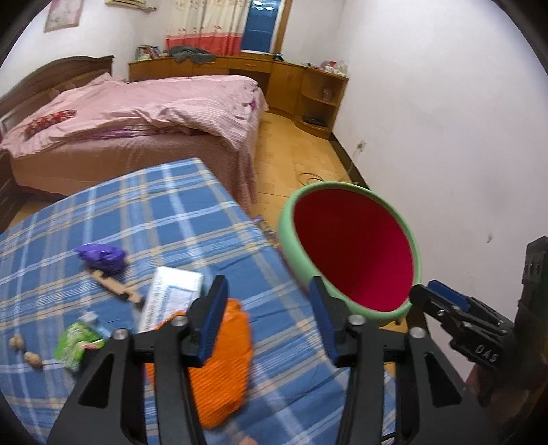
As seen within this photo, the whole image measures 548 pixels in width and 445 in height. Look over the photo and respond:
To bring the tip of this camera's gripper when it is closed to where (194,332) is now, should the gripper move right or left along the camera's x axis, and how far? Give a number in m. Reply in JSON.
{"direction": "left", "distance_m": 0.029}

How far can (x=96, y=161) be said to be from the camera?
676mm

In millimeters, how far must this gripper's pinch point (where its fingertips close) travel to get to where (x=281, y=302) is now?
96

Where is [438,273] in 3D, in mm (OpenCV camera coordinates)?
(726, 205, 686)

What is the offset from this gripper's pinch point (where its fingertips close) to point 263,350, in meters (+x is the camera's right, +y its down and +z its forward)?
(-0.007, 0.082, 0.043)

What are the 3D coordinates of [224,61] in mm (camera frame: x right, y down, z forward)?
(-655, -2297, 2221)

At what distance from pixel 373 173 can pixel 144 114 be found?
1.42 meters

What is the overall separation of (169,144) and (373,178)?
1275mm

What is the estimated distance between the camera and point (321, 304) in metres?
0.09

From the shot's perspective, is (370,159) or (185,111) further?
(370,159)

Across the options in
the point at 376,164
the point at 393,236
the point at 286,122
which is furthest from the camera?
the point at 286,122

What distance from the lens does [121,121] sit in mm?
655

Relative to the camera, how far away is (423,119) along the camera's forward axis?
0.80 m

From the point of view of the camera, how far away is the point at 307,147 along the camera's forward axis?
2.00 metres

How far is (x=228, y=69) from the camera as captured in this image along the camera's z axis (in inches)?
90.41

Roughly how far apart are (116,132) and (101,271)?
820mm

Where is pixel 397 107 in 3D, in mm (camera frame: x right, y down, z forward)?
(818, -770, 1023)

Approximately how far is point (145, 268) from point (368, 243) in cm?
38.8

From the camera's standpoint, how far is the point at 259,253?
0.26 m

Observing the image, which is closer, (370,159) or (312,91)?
(370,159)

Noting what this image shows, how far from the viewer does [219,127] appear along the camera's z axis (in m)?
0.68

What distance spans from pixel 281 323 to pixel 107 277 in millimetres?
201

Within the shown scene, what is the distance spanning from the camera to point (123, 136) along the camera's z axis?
26.44 inches

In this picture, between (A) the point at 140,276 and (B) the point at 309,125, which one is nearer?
(A) the point at 140,276

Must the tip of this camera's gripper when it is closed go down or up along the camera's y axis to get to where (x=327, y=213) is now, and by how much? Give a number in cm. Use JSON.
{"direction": "up", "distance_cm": 5.9}

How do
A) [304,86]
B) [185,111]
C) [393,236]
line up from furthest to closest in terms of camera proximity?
[304,86]
[185,111]
[393,236]

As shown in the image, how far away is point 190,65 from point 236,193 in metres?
2.75
